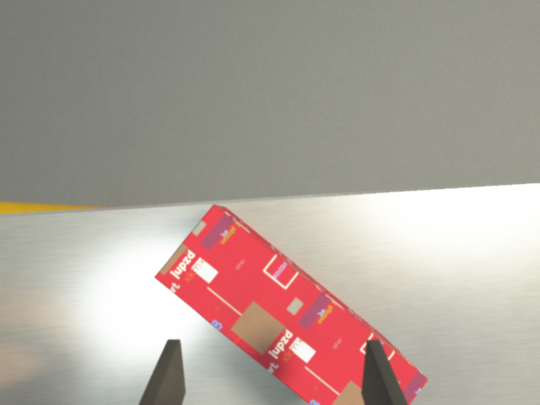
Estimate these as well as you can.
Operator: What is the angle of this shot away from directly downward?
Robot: 3°
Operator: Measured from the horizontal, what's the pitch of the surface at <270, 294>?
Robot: 0°
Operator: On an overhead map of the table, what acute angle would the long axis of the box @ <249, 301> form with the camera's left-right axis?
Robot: 39°
